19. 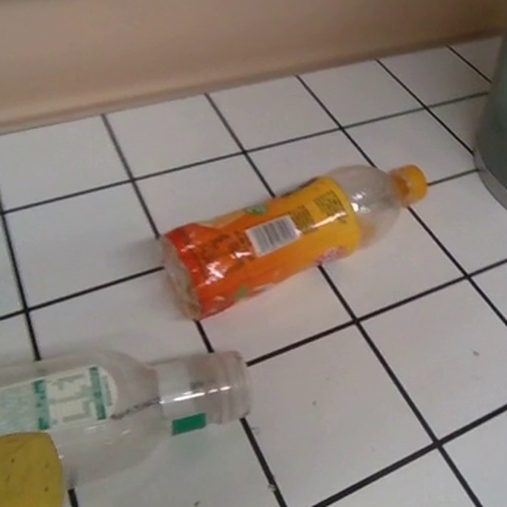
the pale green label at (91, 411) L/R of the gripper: left
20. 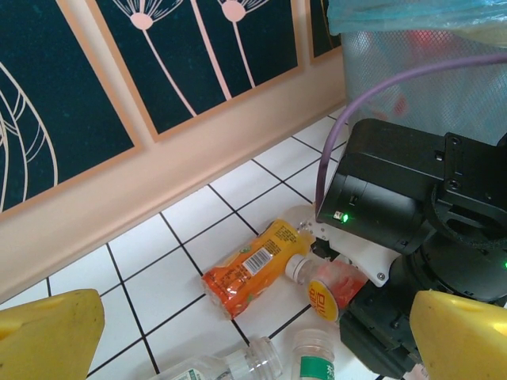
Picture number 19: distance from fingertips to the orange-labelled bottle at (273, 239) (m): 0.29
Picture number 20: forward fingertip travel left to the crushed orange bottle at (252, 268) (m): 0.22
